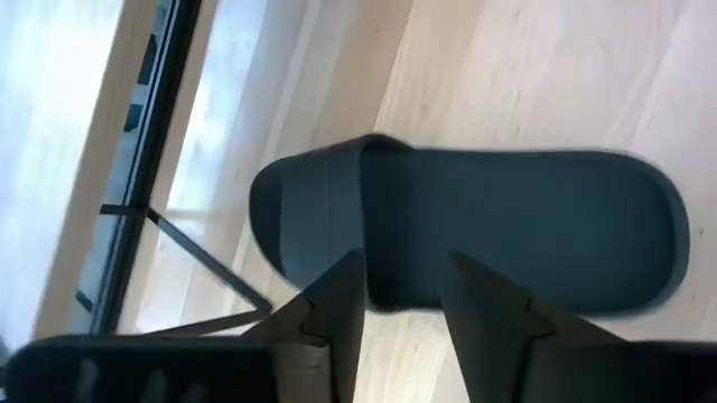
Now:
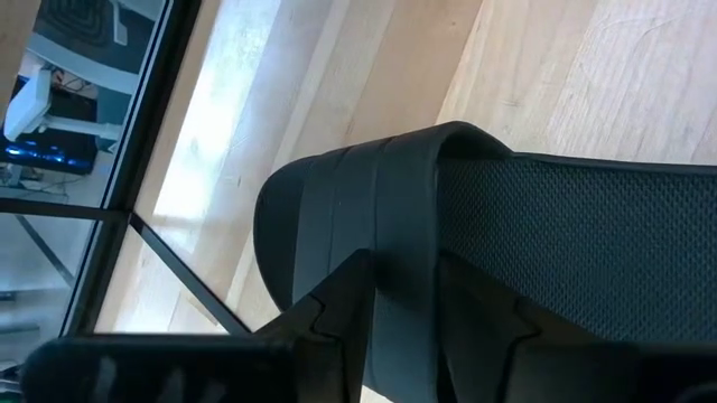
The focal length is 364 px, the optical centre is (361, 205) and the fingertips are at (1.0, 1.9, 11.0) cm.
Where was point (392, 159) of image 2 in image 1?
[335, 161]
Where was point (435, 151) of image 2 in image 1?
[358, 156]
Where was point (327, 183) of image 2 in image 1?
[298, 181]
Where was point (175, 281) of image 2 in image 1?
[189, 260]
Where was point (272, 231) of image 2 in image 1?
[263, 220]
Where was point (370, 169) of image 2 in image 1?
[323, 168]
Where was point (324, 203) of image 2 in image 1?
[297, 196]
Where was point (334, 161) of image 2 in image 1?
[301, 163]
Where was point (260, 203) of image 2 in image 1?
[252, 198]
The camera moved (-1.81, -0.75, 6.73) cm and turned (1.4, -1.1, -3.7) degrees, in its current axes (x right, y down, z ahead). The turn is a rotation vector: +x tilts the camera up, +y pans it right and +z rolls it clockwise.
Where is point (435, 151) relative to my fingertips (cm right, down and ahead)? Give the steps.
Match in image 1: (358, 156)
Lens distortion: small
Without the rotation = (358, 156) rotated by (-1.4, 1.1, 3.7) degrees = (368, 165)
Shift in x = 368 − 435 = -67 px
Pixels from centre = 368 − 361 = 7 px
Depth = (focal length × move right − pixels from centre × move ahead) / shift = (364 × (-1.81) − 7 × 6.73) / (-67) = (-658.84 − 47.11) / (-67) = -705.95 / (-67) = 10.5 cm
Right of the camera = (x − centre x) × depth / focal length = (435 − 361) × 10.5 / 364 = 2.1 cm
Down from the camera = (y − centre y) × depth / focal length = (151 − 205) × 10.5 / 364 = -1.6 cm
From the fingertips = (right, down, depth) − fingertips = (2.1, -1.6, 10.5) − (1.0, 1.9, 11.0) = (1.1, -3.5, -0.5) cm
Between the fingers? no
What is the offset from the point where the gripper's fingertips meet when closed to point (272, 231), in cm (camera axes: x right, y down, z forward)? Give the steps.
Match in image 1: (263, 220)
Lens distortion: small
Without the rotation = (263, 220) rotated by (-1.4, 1.1, 3.7) degrees = (269, 223)
Shift in y = 223 − 231 = -8 px, too small to triangulate
Depth by eye ≈ 16.1 cm
Right of the camera = (x − centre x) × depth / focal length = (272 − 361) × 16.1 / 364 = -3.9 cm
Down from the camera = (y − centre y) × depth / focal length = (231 − 205) × 16.1 / 364 = 1.2 cm
From the fingertips = (right, down, depth) − fingertips = (-3.9, 1.2, 16.1) − (1.0, 1.9, 11.0) = (-4.9, -0.7, 5.1) cm
Between the fingers? no
